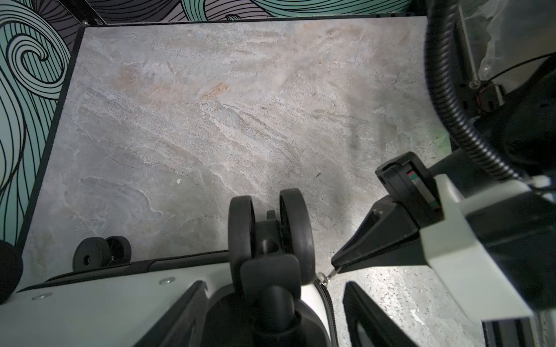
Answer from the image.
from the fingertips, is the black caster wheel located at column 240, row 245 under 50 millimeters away yes
